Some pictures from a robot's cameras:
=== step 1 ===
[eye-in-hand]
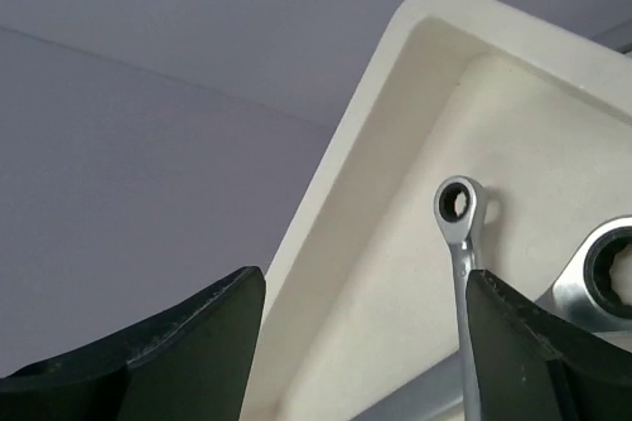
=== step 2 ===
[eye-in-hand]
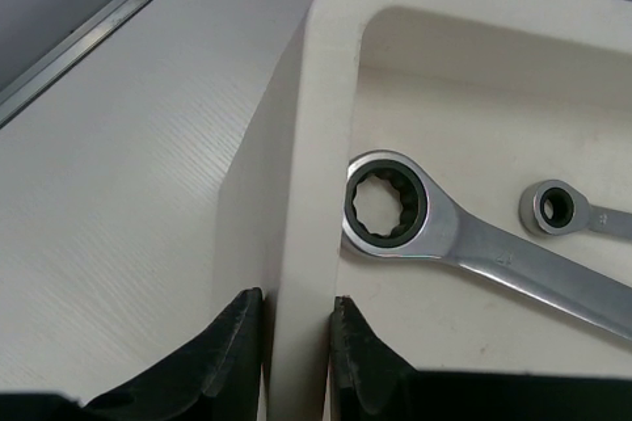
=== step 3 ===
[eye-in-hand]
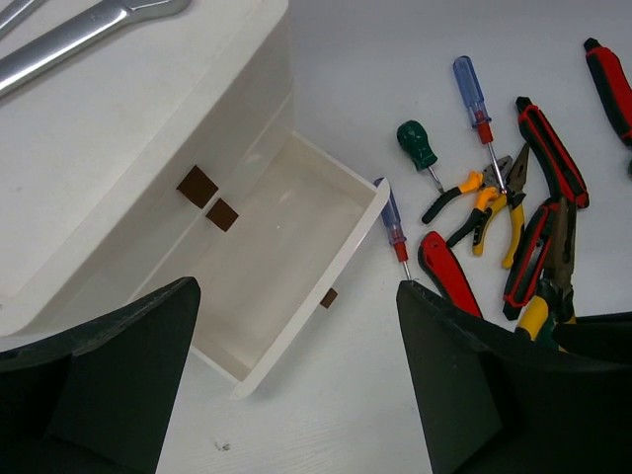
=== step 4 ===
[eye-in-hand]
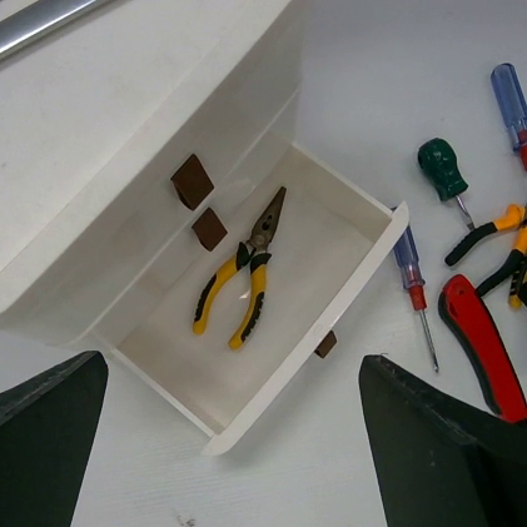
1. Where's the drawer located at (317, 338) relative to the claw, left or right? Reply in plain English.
Hmm, right.
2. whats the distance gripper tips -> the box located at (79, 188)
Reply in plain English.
It measures 5.8 in.
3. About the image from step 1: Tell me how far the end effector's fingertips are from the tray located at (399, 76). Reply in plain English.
roughly 3.8 in
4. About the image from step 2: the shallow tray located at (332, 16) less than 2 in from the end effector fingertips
No.
